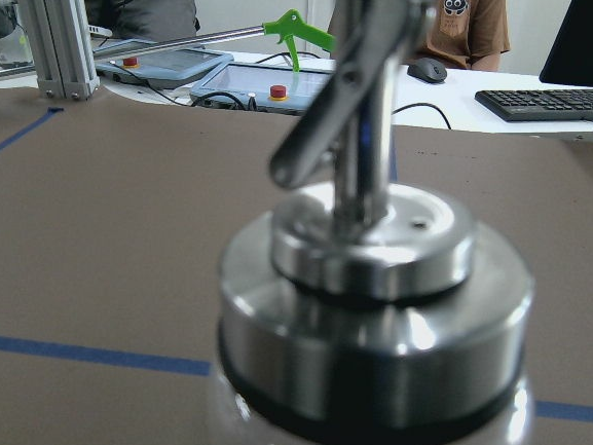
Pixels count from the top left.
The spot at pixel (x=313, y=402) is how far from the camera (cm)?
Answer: Close to 15.8 cm.
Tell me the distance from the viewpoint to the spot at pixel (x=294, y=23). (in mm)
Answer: Estimated at 929 mm.
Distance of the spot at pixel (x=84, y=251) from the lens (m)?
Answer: Around 0.355 m.
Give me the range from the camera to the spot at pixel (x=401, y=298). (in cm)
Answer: Estimated at 16.0 cm.
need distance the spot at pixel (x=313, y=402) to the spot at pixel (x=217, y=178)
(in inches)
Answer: Somewhere around 12.9 in.
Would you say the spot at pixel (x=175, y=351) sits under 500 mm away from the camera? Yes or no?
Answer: Yes
